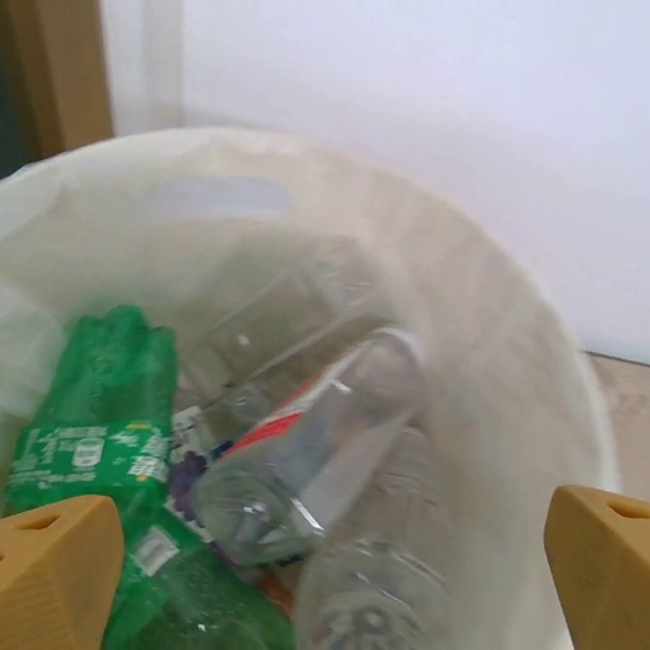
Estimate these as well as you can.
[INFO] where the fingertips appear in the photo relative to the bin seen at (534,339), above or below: below
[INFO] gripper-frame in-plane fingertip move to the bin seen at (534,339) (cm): 9.2 right, 3.9 down
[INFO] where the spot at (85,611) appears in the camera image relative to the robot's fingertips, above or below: below
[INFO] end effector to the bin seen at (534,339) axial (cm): 14.0
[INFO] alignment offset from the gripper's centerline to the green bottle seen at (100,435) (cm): 10.5 left, 8.1 down
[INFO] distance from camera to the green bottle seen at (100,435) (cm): 24.1
